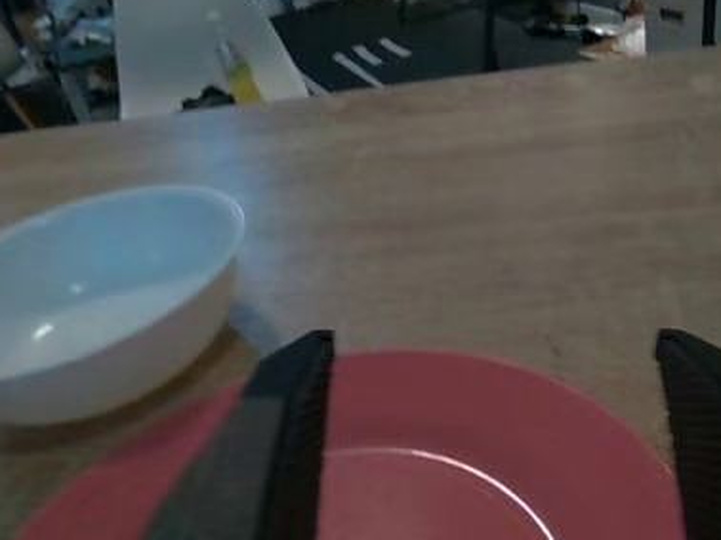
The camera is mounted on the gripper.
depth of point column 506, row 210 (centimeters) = 42
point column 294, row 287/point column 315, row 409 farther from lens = point column 294, row 287
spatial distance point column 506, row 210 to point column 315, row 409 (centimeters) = 34
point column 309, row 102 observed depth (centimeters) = 66
